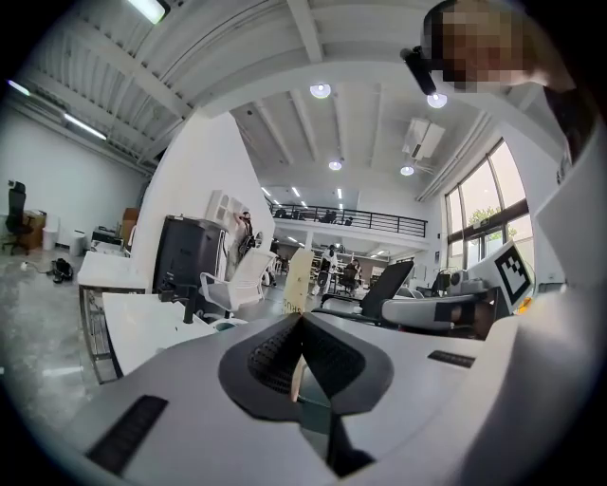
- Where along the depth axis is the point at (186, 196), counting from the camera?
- Estimated at 1.96 m.
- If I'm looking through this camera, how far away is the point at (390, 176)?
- That's 5.93 m.
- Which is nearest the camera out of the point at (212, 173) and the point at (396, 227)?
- That would be the point at (212, 173).
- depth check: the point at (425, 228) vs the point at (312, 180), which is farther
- the point at (312, 180)
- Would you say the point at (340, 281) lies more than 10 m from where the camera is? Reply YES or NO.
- NO.
